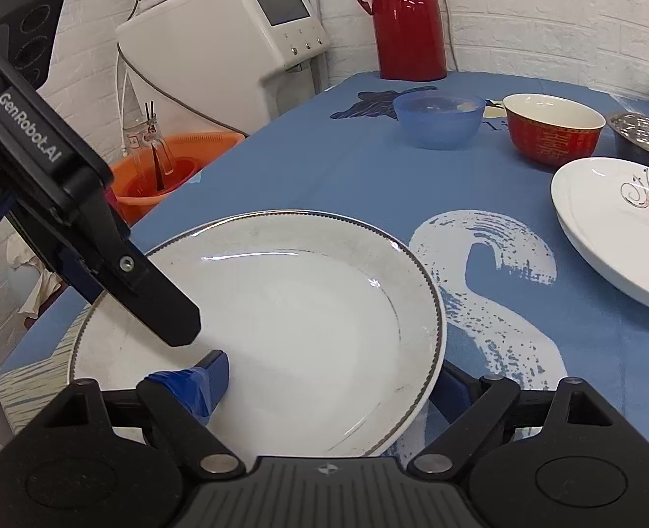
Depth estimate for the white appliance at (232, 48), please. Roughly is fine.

24 inches

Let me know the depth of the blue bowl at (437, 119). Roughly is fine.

13 inches

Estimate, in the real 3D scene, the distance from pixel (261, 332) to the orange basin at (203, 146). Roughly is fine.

29 inches

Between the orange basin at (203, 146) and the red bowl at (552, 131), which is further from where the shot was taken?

the orange basin

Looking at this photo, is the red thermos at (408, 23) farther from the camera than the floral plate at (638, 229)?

yes

